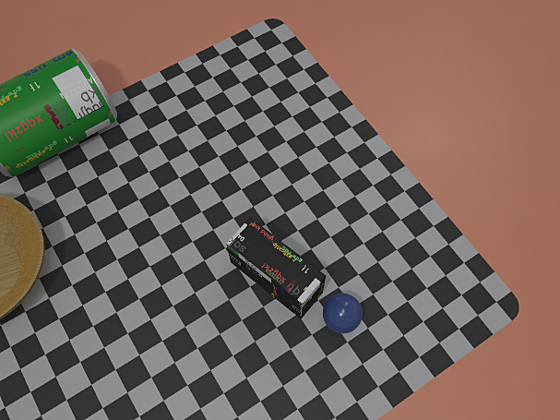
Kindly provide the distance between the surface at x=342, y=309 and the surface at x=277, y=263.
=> Roughly 6.2 cm.
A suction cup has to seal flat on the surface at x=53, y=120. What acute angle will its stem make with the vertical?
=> Roughly 55°.
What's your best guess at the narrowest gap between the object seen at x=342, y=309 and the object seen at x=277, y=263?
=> Roughly 0.9 cm.
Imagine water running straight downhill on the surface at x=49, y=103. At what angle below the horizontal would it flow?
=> Roughly 34°.
